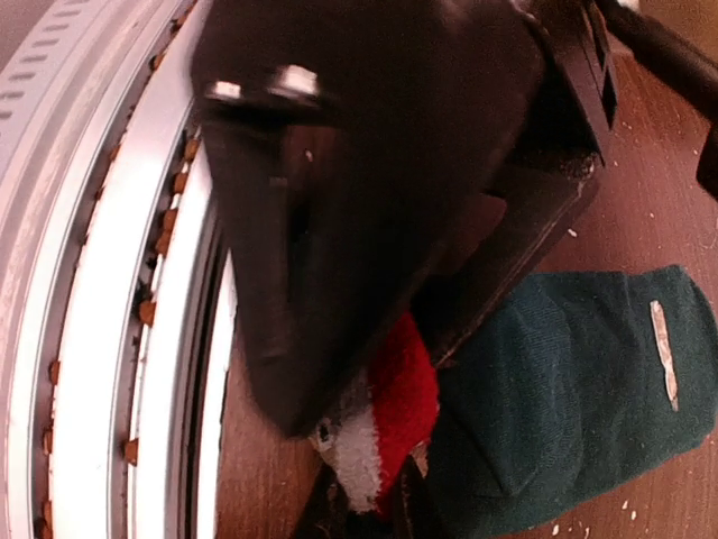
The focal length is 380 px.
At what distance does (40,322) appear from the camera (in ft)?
0.290

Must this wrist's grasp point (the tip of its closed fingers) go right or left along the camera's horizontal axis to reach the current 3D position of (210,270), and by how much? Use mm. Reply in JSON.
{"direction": "left", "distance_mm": 49}

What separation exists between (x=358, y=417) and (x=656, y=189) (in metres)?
0.210

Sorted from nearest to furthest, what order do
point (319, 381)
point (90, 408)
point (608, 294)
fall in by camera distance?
point (319, 381) → point (90, 408) → point (608, 294)

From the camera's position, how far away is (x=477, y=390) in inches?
4.25

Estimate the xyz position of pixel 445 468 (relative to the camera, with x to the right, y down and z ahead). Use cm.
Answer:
(2.4, 6.0, 10.1)

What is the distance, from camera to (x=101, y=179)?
111 mm

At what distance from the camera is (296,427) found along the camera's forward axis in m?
0.071

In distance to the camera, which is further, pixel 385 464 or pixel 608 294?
pixel 608 294

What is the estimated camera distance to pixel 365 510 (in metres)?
0.066

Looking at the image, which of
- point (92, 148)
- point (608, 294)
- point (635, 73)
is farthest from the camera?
point (635, 73)

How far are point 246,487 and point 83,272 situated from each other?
3.22 inches

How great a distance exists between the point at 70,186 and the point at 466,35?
0.434 ft

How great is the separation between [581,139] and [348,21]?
0.183ft

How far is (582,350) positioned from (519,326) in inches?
1.31

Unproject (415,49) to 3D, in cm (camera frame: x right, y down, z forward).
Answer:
(0.5, -2.1, 3.4)

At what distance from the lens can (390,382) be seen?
78 millimetres

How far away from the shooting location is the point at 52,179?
101 mm

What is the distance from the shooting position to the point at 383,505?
67 millimetres

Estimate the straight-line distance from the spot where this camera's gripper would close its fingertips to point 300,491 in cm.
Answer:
2.2

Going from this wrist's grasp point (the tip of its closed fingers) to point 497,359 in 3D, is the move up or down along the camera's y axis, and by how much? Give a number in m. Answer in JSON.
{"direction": "up", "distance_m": 0.026}

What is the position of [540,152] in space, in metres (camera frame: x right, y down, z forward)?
(0.038, -0.025, 0.074)

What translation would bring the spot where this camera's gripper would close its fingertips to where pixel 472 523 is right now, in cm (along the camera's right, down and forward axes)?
(3.2, 2.5, 0.4)

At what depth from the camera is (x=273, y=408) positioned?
0.072 m

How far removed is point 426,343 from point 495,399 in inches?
1.74

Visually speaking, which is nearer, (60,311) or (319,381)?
(319,381)
